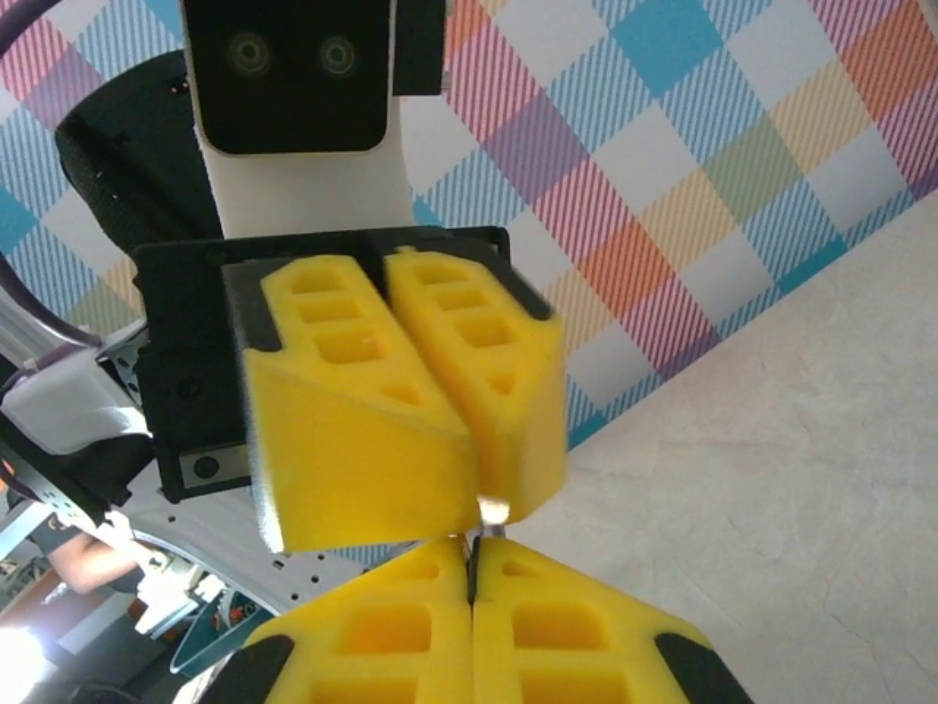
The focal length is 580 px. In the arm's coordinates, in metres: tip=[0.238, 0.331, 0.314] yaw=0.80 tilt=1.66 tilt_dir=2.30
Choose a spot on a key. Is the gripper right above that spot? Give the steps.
Key: at (494, 509)
Going straight down, the gripper lands at: (471, 571)
Gap right in the image ≈ 0.013 m
Gap up in the image ≈ -0.008 m (as if seen from straight overhead; perspective puts the point's pixel above the landing spot)
Image right, in the arm's axes = (cos(yaw), sin(yaw)) = (cos(0.80), sin(0.80)) = (0.697, 0.717)
Image up, in the arm's axes = (-sin(yaw), cos(yaw)) = (-0.717, 0.697)
Move = gap right × image right + gap up × image up = 0.013 × (0.697, 0.717) + (-0.008) × (-0.717, 0.697) = (0.015, 0.004) m
Goal = tip + move = (0.238, 0.331) + (0.015, 0.004) = (0.253, 0.335) m
Distance to move = √(0.015² + 0.004²) = 0.016 m
Lined up (within 0.02 m)? 0.016 < 0.02, so yes
